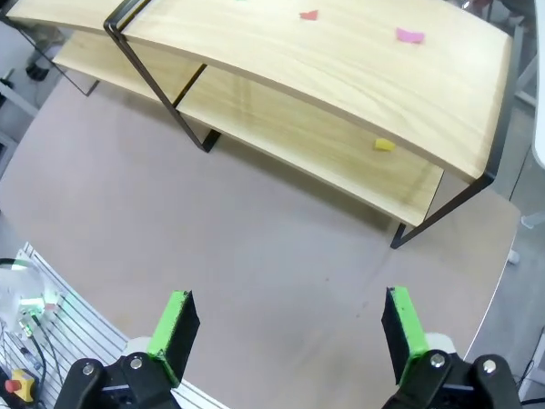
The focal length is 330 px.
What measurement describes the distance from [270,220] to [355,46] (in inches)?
14.58

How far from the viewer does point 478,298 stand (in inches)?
19.56

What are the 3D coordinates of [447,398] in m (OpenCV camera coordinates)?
(0.054, 0.059, 0.078)

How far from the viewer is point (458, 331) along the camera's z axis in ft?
1.60

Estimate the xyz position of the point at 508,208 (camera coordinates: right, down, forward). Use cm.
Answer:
(46.4, 0.4, 52.9)

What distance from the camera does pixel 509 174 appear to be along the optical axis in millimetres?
1356

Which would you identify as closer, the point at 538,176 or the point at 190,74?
the point at 190,74

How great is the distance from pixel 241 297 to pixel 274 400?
7.68 inches

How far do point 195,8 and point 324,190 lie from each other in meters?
0.38

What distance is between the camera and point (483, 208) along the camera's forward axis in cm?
53.8

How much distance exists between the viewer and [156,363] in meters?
0.09

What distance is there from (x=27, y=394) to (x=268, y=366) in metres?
0.76

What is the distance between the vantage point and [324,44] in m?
0.27

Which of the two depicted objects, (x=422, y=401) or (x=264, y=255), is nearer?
(x=422, y=401)

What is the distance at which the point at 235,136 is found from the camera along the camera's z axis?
1.514ft

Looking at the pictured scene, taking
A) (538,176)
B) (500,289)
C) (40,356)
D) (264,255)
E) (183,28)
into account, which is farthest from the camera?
(538,176)

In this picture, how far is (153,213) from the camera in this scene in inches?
24.43

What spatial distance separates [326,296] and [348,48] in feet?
1.32

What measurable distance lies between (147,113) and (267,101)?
1.160 ft

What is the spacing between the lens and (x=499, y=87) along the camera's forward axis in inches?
9.54

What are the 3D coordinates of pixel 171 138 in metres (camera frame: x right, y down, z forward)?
(-0.212, -0.139, 0.659)

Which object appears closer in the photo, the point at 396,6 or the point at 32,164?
the point at 396,6

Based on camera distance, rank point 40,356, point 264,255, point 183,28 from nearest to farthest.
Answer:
point 183,28 < point 264,255 < point 40,356
